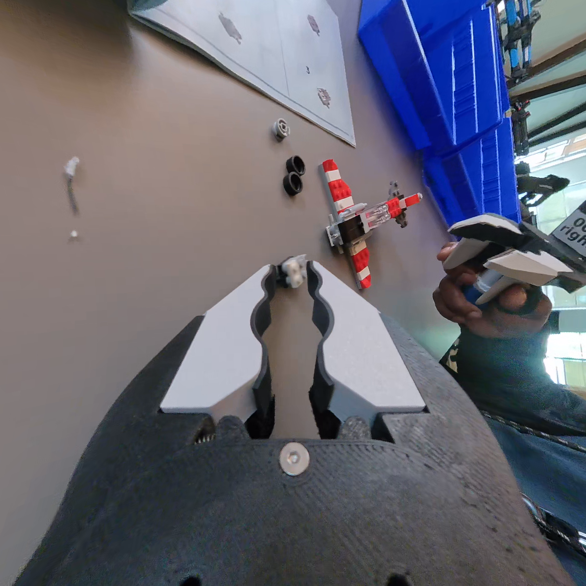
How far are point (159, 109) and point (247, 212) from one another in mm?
61

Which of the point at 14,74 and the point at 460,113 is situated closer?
the point at 14,74

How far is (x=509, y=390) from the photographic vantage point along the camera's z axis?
31.4 cm

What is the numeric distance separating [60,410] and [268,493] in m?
0.08

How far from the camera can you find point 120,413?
6.2 cm

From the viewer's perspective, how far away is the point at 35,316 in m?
0.08

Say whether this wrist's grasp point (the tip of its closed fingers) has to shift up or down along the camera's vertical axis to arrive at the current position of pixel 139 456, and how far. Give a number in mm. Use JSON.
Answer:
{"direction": "down", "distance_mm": 52}

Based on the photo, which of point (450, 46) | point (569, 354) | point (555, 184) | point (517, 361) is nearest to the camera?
point (517, 361)

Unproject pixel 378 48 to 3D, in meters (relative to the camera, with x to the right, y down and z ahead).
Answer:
(0.096, -0.274, 0.276)

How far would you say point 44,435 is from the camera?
0.08m

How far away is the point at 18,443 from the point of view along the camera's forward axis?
7.6 cm

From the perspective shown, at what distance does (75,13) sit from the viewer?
95 millimetres

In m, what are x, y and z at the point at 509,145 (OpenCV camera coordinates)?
(0.452, -0.308, 0.513)

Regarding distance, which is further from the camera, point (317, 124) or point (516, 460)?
point (516, 460)

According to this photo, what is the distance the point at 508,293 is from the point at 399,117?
0.933ft

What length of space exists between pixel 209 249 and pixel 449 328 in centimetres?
46.2

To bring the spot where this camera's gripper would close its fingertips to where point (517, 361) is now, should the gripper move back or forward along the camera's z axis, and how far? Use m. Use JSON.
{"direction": "forward", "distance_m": 0.153}

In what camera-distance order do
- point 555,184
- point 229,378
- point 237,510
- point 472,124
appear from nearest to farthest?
1. point 237,510
2. point 229,378
3. point 472,124
4. point 555,184

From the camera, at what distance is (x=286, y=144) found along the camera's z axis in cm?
17.6

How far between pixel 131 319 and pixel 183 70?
0.418 ft

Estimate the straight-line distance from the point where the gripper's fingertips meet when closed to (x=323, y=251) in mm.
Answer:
53

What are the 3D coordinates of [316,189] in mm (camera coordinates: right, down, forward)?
(19, -83, 197)

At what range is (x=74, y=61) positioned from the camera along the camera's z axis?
0.309ft

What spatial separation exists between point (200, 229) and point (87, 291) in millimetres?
55

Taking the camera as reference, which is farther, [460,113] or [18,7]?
[460,113]

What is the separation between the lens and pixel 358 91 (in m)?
0.27

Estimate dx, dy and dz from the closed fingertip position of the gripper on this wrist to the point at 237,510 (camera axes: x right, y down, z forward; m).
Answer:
(-0.010, 0.055, -0.109)
